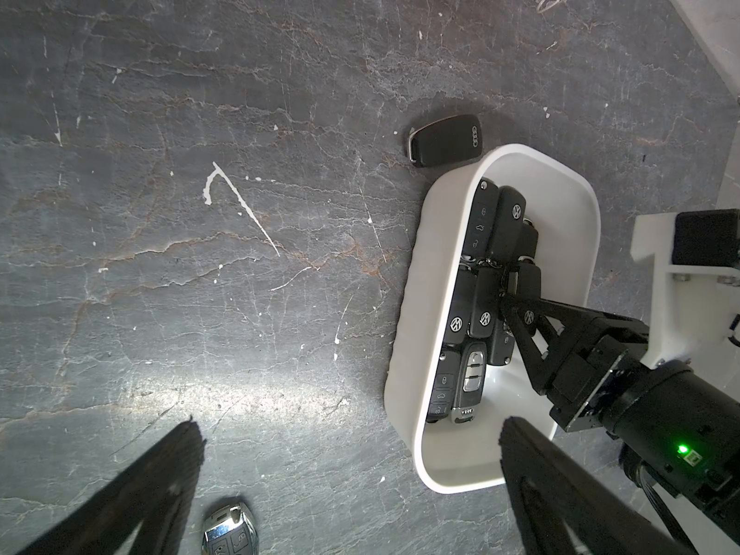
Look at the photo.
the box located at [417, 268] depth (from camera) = 25.2 centimetres
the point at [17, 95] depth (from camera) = 14.1 centimetres
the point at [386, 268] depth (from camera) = 26.2 centimetres
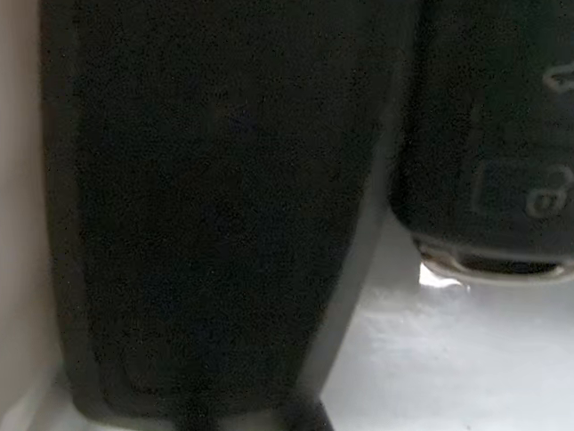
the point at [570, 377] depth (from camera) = 10.0 centimetres
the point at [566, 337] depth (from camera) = 9.7 centimetres
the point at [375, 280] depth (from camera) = 9.1 centimetres
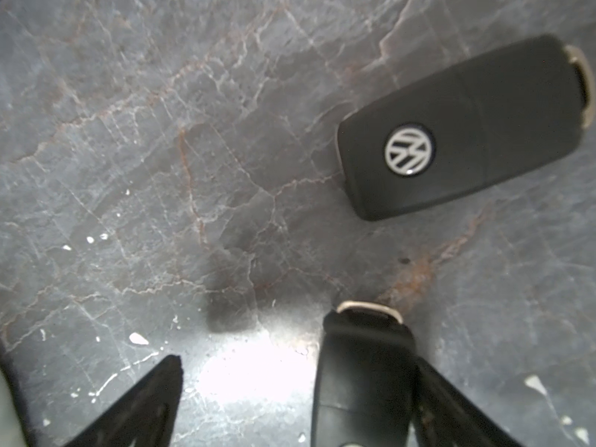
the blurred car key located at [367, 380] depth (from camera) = 7.7 centimetres
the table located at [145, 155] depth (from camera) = 10.0 centimetres
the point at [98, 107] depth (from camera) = 10.0 centimetres
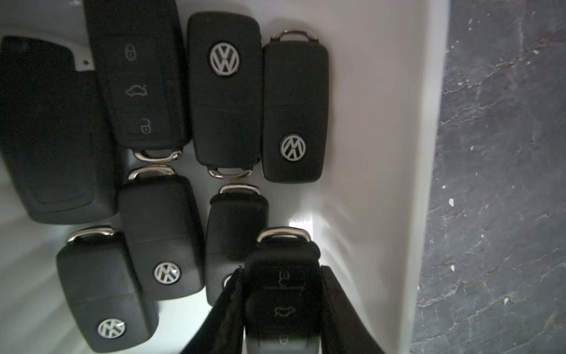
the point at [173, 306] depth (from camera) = 12.4 centimetres
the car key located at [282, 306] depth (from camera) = 7.1 centimetres
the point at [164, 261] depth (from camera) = 10.0 centimetres
